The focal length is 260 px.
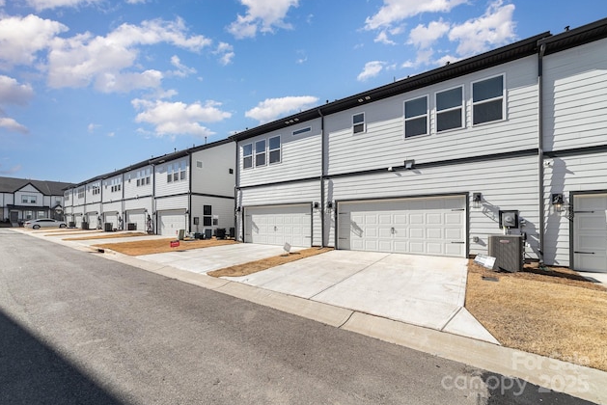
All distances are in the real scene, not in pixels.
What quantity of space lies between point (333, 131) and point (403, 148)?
3.83m

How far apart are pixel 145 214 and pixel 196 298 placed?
79.9 feet

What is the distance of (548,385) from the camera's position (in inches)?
117

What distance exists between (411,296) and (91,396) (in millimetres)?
5685

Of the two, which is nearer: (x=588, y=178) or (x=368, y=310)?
(x=368, y=310)

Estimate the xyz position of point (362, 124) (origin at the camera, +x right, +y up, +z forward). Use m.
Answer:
(2.85, 3.77, 12.57)

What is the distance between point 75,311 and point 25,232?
37.6 meters

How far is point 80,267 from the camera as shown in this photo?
9.40 meters

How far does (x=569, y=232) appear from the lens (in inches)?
318

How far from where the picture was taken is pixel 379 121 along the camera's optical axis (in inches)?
472

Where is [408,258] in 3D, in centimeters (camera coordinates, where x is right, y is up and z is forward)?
(405, -217, 997)

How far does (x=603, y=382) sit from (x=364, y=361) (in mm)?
2689

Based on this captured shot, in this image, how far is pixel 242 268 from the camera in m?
9.03

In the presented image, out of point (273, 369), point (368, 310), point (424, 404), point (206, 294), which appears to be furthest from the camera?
point (206, 294)

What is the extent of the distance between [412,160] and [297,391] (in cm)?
1017

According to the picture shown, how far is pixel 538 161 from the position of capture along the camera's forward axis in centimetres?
858

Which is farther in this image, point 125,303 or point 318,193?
point 318,193

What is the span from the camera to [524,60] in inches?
351

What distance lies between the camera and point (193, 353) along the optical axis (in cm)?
360

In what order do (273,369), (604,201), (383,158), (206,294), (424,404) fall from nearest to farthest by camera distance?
(424,404) → (273,369) → (206,294) → (604,201) → (383,158)

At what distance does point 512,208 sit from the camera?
8.92 meters

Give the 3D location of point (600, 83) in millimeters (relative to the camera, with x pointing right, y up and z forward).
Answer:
(8951, 3591, 7827)

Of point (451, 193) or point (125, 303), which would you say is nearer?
point (125, 303)
